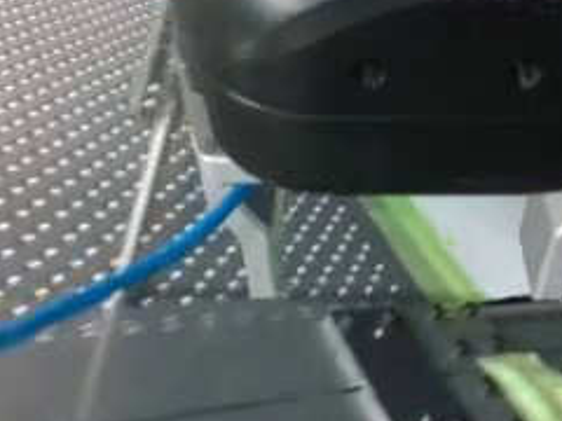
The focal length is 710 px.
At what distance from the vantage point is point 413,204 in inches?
21.53

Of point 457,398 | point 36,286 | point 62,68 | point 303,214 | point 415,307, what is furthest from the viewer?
point 62,68

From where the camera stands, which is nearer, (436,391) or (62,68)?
(436,391)

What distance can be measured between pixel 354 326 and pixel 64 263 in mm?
158

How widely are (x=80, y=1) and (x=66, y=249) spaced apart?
32.6cm

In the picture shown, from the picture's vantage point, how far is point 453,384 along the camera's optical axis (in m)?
0.39

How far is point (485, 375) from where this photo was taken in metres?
0.41

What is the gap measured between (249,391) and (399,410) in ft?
0.26

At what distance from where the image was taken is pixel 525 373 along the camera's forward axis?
16.36 inches

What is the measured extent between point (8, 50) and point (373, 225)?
28.6 cm

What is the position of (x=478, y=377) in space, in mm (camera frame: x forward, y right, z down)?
(406, 116, 99)

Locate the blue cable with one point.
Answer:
[24, 328]

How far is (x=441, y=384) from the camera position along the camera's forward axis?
1.264 feet

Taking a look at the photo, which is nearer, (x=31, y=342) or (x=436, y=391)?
(x=31, y=342)

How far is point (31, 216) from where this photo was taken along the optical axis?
1.308 feet

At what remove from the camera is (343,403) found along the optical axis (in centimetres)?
35.6

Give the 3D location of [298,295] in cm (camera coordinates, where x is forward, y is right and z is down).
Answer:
(41.3, 1.0, 5.0)

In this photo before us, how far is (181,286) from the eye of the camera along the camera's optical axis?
0.39 metres
